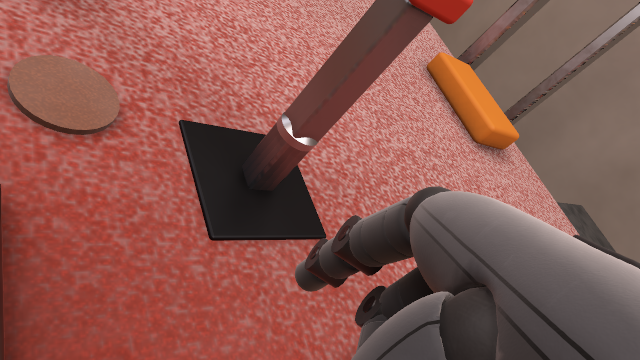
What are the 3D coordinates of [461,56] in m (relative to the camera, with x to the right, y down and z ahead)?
(0.421, -0.367, 1.363)

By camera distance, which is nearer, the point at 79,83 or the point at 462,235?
the point at 462,235

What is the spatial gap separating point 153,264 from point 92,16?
271mm

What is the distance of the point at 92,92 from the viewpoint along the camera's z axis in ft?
1.26

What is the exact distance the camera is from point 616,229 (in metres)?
1.99

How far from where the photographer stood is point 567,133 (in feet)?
7.12

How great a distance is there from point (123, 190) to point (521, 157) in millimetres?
907

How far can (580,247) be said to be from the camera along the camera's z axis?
0.272 feet

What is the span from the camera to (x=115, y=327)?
0.29 m

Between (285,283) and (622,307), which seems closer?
(622,307)

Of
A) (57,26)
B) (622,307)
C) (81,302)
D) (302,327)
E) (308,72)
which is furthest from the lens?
(308,72)

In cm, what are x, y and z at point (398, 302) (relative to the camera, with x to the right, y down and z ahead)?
(2.7, 4.3, 16.0)

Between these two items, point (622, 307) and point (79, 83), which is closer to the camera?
point (622, 307)

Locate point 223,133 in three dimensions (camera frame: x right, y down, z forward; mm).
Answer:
(-96, -46, 455)

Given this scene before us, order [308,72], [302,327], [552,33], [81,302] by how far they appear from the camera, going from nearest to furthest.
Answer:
[81,302]
[302,327]
[308,72]
[552,33]

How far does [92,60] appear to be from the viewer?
1.356 ft

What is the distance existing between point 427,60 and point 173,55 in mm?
693

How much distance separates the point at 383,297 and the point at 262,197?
0.28m

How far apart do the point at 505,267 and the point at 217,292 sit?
295 millimetres

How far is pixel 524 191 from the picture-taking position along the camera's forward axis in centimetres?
90.3

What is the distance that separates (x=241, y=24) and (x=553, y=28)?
6.986 ft

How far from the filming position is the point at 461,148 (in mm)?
836

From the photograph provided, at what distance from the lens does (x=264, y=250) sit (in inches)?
15.80
